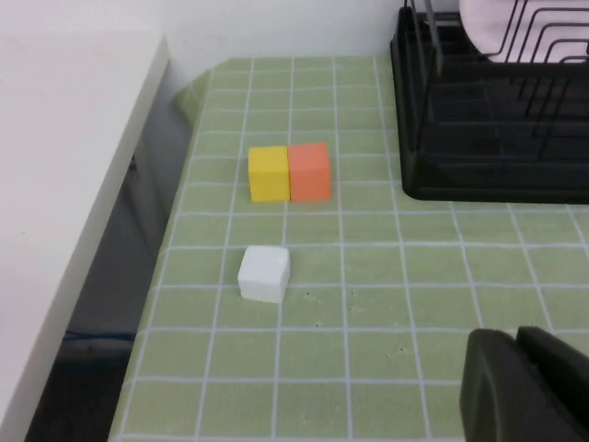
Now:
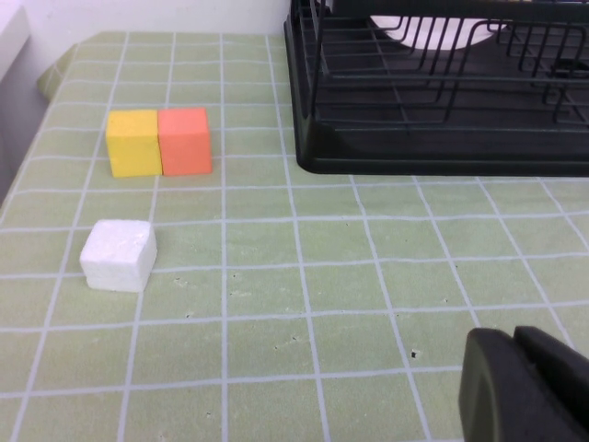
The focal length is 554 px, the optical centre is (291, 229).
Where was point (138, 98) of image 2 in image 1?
[266, 125]
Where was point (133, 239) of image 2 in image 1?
[276, 264]
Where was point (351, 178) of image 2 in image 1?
[450, 204]
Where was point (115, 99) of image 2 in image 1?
[247, 128]
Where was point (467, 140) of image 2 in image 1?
[560, 173]
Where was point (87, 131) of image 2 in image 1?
[228, 158]
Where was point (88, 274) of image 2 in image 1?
[243, 289]
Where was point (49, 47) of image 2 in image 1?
[184, 69]
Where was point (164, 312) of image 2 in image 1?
[299, 321]
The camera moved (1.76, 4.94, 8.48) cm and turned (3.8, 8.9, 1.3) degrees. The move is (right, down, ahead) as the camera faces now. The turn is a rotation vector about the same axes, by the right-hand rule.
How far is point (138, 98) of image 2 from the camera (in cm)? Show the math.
In image 1: (266, 125)
Lens distortion: small
Corrected for the turn = (266, 125) rotated by (-3.8, -8.9, -1.3) degrees = (177, 163)
Parallax in y = 163 - 98 = 65 px
Pixels from centre = 163 - 229 = -66 px
Depth = (focal length · move down - pixels from centre · move ahead) / parallax = (554 · 4.94 - (-66) · 8.48) / 65 = (2736.76 - (-559.68)) / 65 = 3296.44 / 65 = 50.7 cm
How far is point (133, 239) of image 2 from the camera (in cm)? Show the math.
In image 1: (276, 264)
Lens distortion: small
Corrected for the turn = (276, 264) rotated by (-3.8, -8.9, -1.3) degrees = (190, 303)
Parallax in y = 303 - 239 = 64 px
Pixels from centre = 303 - 229 = 74 px
Depth = (focal length · move down - pixels from centre · move ahead) / parallax = (554 · 4.94 - 74 · 8.48) / 64 = (2736.76 - 627.52) / 64 = 2109.24 / 64 = 33.0 cm
